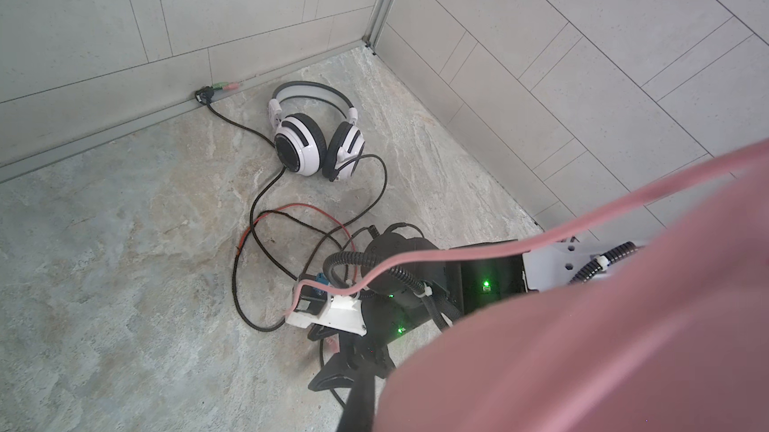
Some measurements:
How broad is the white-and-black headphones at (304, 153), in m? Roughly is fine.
0.14 m

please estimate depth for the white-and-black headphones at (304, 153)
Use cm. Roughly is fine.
49 cm

